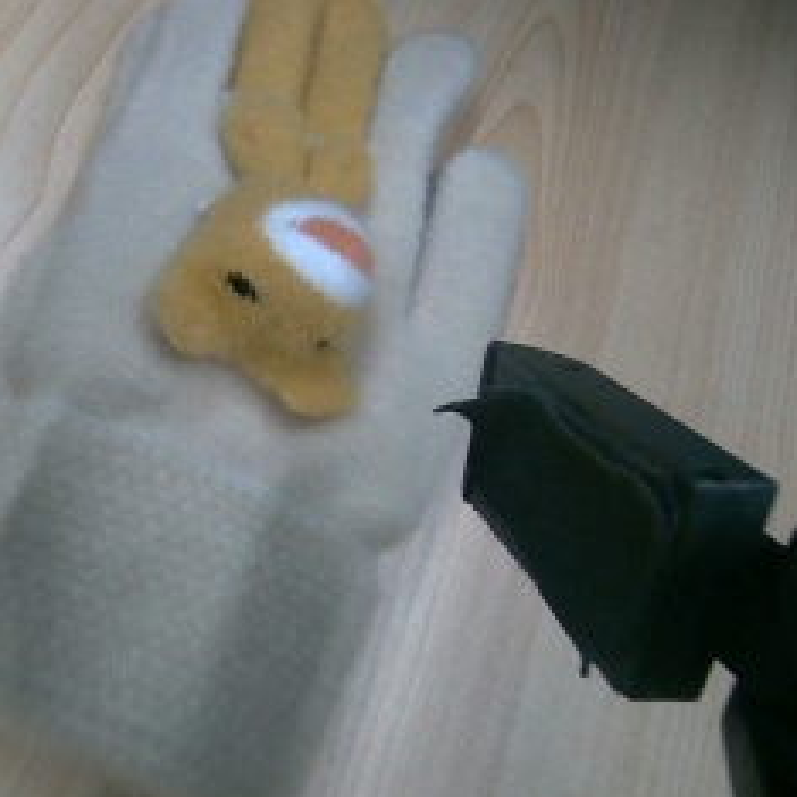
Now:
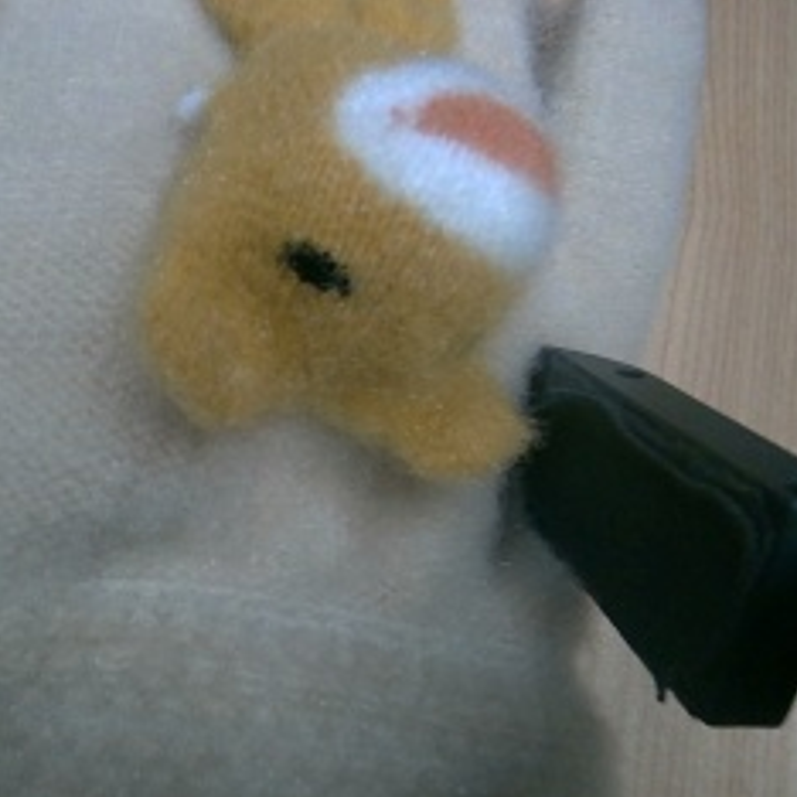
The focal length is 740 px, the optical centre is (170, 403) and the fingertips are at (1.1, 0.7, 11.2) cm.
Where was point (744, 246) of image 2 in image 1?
[562, 324]
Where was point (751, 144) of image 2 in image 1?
[578, 262]
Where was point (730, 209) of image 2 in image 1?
[557, 300]
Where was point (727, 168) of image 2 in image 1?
[559, 275]
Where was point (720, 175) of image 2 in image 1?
[554, 278]
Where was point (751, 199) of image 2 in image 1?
[572, 296]
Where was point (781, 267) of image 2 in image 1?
[584, 340]
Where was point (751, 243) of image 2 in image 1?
[567, 323]
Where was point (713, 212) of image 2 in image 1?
[546, 300]
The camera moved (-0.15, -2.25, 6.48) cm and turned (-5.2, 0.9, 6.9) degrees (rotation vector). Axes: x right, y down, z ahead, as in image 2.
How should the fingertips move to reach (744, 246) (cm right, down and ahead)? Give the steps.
Match in image 1: (562, 324)
Lens distortion: small
Without the rotation = (562, 324) rotated by (5.2, -0.9, -6.9) degrees = (537, 210)
Disparity in x = 537 - 744 = -207 px
Pixels from centre = 537 - 170 = 367 px
Depth = (focal length * move right - pixels from centre * move ahead) / disparity = (740 * (-0.15) - 367 * 6.48) / (-207) = (-111 - 2378.16) / (-207) = -2489.16 / (-207) = 12.0 cm
Right of the camera = (x - centre x) * depth / focal length = (744 - 170) * 12.0 / 740 = 9.3 cm
Down from the camera = (y - centre y) * depth / focal length = (246 - 403) * 12.0 / 740 = -2.5 cm
Offset = (right, down, depth) - fingertips = (9.3, -2.5, 12.0) - (1.1, 0.7, 11.2) = (8.2, -3.2, 0.8) cm
Between the fingers? no
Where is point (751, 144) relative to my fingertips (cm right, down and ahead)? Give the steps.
Match in image 1: (578, 262)
Lens distortion: small
Without the rotation = (578, 262) rotated by (5.2, -0.9, -6.9) degrees = (549, 144)
Disparity in x = 549 - 751 = -202 px
Pixels from centre = 549 - 170 = 379 px
Depth = (focal length * move right - pixels from centre * move ahead) / disparity = (740 * (-0.15) - 379 * 6.48) / (-202) = (-111 - 2455.92) / (-202) = -2566.92 / (-202) = 12.7 cm
Right of the camera = (x - centre x) * depth / focal length = (751 - 170) * 12.7 / 740 = 10.0 cm
Down from the camera = (y - centre y) * depth / focal length = (144 - 403) * 12.7 / 740 = -4.4 cm
Offset = (right, down, depth) - fingertips = (10.0, -4.4, 12.7) - (1.1, 0.7, 11.2) = (8.9, -5.1, 1.5) cm
Between the fingers? no
